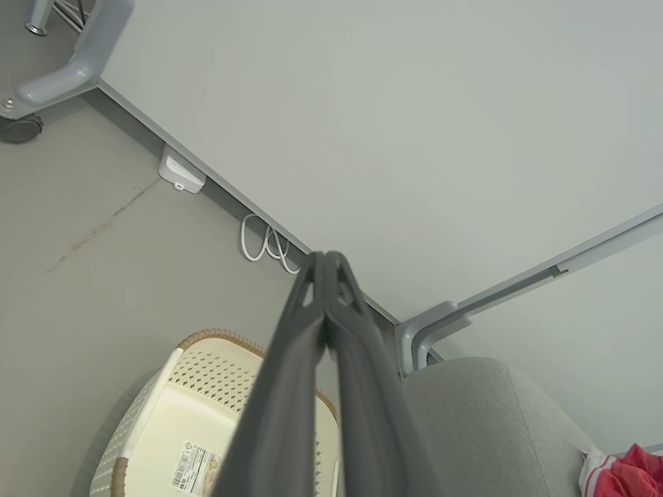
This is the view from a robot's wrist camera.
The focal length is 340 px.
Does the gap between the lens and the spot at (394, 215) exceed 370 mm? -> yep
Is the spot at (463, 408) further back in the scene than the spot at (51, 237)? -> yep
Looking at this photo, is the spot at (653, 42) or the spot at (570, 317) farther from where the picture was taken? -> the spot at (570, 317)
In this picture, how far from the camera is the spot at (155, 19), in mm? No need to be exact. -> 532 mm
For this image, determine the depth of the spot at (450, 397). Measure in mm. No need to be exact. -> 638 mm
